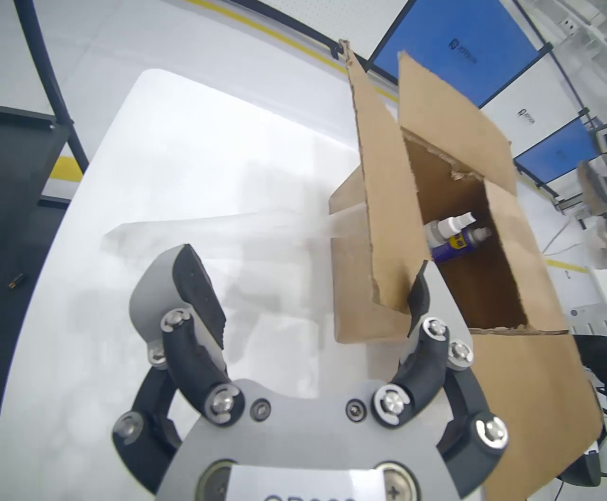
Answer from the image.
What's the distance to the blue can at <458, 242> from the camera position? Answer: ~39.0 centimetres.
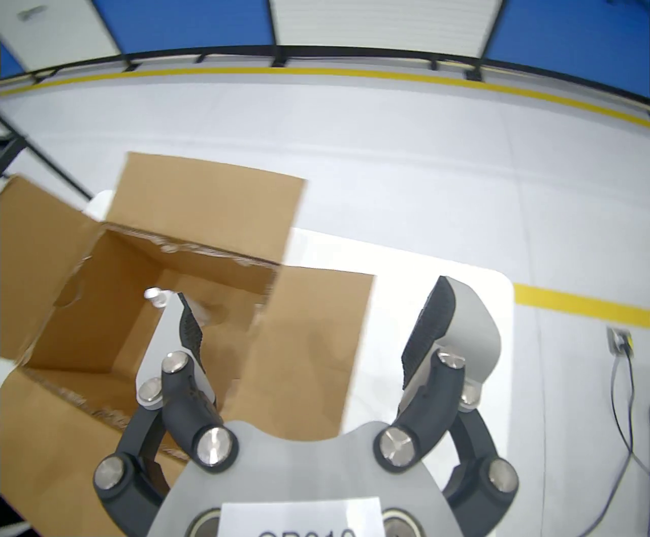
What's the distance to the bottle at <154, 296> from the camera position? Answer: ~33.3 centimetres.
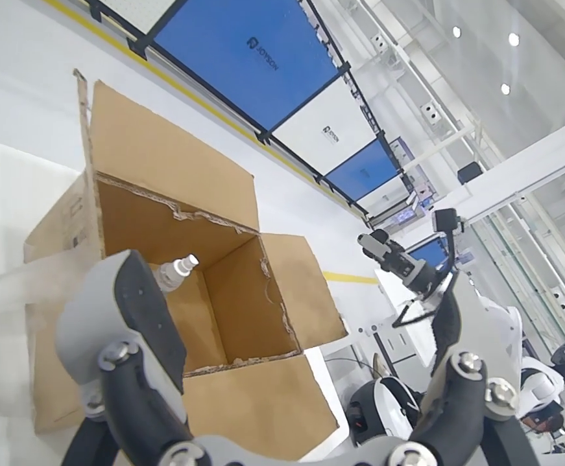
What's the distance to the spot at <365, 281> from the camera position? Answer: ~379.5 centimetres.
